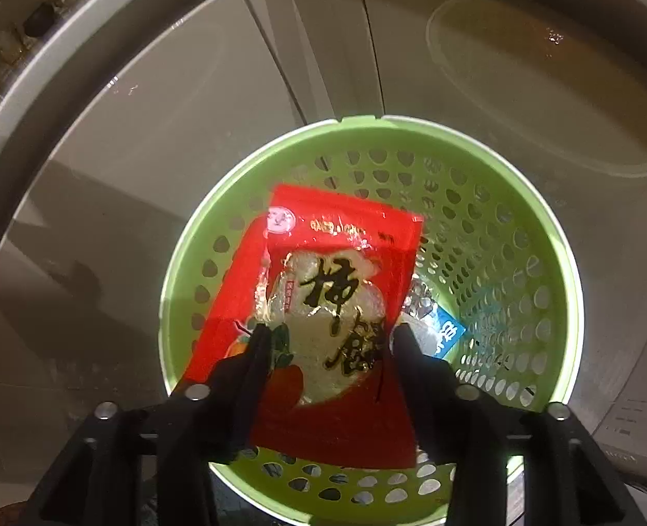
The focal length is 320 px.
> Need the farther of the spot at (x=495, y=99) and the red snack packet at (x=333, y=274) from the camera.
the spot at (x=495, y=99)
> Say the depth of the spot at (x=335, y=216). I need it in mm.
130 mm
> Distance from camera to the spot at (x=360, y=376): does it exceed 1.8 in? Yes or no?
yes
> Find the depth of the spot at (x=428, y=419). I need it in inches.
2.9 in
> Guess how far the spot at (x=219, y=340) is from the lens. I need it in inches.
4.8 in
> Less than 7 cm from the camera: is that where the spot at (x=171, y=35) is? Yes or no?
no
